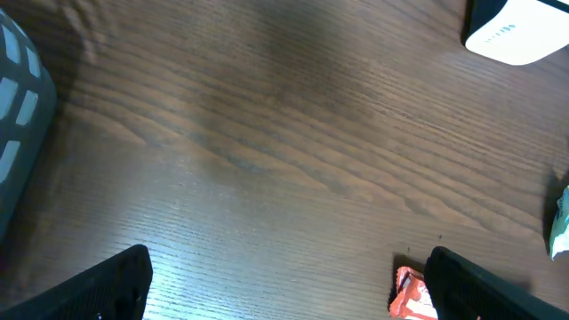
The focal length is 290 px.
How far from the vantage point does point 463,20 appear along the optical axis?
1.028 feet

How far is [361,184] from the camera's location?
0.27 m

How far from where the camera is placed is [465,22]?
1.030 ft

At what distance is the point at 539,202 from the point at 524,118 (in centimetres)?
9.6

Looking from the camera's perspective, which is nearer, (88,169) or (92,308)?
(92,308)

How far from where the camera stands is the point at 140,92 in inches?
9.23

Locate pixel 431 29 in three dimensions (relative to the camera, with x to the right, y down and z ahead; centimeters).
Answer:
(15.3, -13.8, 30.3)

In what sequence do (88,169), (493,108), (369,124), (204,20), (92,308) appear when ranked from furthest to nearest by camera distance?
(493,108) > (369,124) > (204,20) > (88,169) > (92,308)

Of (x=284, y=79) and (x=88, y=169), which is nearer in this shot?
(x=88, y=169)

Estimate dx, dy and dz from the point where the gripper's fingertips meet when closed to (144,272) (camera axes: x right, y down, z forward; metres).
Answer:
(-0.047, 0.004, 0.001)

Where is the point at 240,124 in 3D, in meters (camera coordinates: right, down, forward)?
(-0.041, -0.032, 0.252)

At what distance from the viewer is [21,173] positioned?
195 mm

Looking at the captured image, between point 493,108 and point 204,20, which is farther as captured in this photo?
point 493,108

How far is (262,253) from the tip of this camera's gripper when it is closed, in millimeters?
162

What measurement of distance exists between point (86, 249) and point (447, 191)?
0.33 metres

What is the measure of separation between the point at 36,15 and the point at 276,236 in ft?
0.85

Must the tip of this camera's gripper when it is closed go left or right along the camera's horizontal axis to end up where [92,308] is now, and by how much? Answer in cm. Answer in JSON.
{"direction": "left", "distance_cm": 4.7}

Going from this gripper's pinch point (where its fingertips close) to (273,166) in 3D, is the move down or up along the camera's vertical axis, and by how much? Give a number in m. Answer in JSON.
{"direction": "up", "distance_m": 0.028}

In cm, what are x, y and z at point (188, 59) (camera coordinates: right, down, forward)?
(-8.4, -8.6, 24.5)

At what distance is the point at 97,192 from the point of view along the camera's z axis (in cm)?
22.3

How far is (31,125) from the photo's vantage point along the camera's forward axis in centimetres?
18.4

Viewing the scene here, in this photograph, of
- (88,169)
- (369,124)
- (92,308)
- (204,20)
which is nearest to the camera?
(92,308)

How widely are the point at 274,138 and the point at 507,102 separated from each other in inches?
10.62

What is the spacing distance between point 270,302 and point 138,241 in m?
0.12

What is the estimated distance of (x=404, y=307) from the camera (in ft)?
0.87

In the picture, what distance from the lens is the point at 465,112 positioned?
1.007 ft

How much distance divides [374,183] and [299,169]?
76 millimetres
